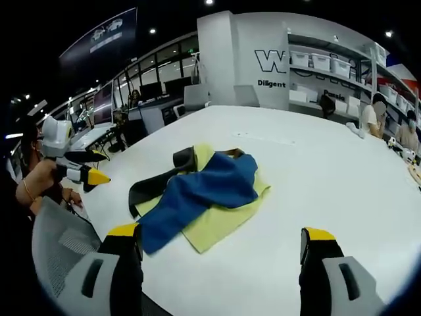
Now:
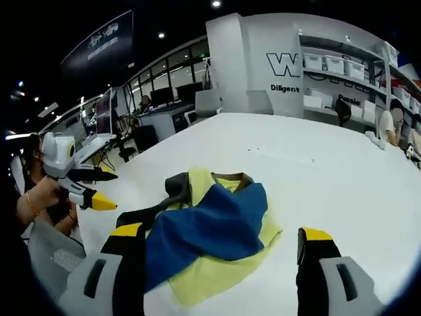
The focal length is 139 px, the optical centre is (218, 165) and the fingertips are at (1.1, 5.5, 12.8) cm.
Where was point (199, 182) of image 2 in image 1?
[203, 153]
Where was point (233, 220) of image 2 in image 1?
[233, 176]
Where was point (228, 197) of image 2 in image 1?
[228, 160]
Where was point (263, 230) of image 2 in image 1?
[255, 183]
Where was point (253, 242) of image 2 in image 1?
[250, 191]
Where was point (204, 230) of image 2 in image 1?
[211, 186]
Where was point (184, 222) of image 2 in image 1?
[193, 181]
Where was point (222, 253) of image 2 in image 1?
[227, 202]
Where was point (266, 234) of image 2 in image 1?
[258, 187]
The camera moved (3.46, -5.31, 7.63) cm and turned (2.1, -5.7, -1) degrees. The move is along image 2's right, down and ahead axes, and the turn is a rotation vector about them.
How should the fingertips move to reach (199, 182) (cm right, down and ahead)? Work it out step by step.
Same point in image 1: (203, 153)
Lens distortion: small
Corrected for the turn = (203, 153) rotated by (-2.1, 5.7, 1) degrees = (217, 158)
Shift in y = 158 - 182 = -24 px
Pixels from centre = 158 - 165 = -7 px
Depth = (focal length × move down - pixels from centre × move ahead) / shift = (139 × (-5.31) - (-7) × 7.63) / (-24) = (-738.09 - (-53.41)) / (-24) = -684.68 / (-24) = 28.5 cm
Right of the camera = (x - centre x) × depth / focal length = (199 - 218) × 28.5 / 139 = -3.9 cm
Down from the camera = (y - centre y) × depth / focal length = (182 - 165) × 28.5 / 139 = 3.5 cm
Offset = (right, down, depth) - fingertips = (-3.9, 3.5, 28.5) - (1.1, 5.5, 12.8) = (-5.0, -2.0, 15.7) cm
Between the fingers? no
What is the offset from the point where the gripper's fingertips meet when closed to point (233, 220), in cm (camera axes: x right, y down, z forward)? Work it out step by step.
Same point in image 1: (233, 176)
Lens distortion: too large to triangulate
Depth ≈ 19.8 cm
Right of the camera ≈ 2.3 cm
Down from the camera ≈ 8.4 cm
Offset = (right, down, depth) - fingertips = (2.3, 8.4, 19.8) - (1.1, 5.5, 12.8) = (1.2, 2.9, 7.0) cm
Between the fingers? no
